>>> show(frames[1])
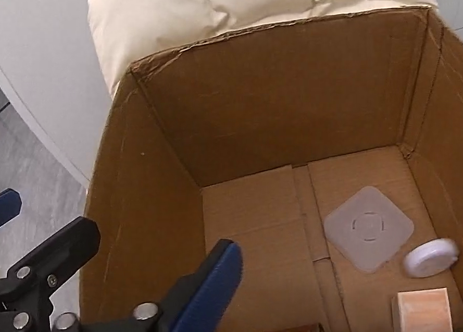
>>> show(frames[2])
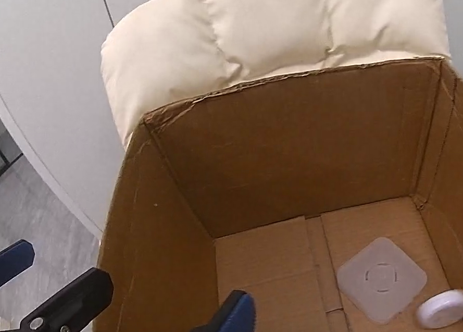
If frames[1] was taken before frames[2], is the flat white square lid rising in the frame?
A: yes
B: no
B
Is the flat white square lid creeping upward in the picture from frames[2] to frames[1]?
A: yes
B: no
A
